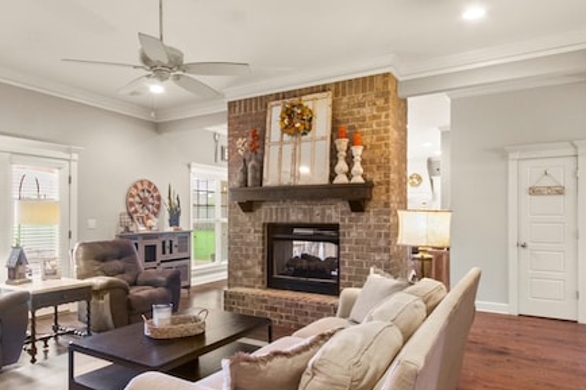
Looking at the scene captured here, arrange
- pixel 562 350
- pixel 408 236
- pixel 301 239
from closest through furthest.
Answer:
pixel 408 236
pixel 562 350
pixel 301 239

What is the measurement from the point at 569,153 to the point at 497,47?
190cm

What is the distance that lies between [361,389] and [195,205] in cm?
647

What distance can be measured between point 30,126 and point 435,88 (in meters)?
4.47

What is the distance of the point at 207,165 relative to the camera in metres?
7.80

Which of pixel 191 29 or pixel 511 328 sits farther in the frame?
pixel 511 328

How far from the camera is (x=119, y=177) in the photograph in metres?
5.94

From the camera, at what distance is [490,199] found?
5814 mm

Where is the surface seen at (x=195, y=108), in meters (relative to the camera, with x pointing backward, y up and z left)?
(-6.12, 1.23, 1.40)

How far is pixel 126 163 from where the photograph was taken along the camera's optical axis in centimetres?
605

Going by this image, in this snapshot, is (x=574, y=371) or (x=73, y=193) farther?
(x=73, y=193)

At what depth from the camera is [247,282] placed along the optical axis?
17.2ft

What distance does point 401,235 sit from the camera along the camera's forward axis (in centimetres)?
348

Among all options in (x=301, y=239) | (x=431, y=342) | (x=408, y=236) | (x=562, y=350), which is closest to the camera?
(x=431, y=342)

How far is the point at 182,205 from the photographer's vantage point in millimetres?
7217

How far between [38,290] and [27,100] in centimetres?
247

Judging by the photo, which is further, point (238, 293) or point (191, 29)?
point (238, 293)

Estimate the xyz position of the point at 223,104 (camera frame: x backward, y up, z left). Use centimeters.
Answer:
(-588, 123, 96)

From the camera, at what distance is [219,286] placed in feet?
24.4

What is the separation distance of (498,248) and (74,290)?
193 inches

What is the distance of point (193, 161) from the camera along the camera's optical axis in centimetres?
746

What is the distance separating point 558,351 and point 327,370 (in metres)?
3.68

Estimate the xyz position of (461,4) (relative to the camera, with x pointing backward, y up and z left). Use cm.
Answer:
(-341, 141, -123)
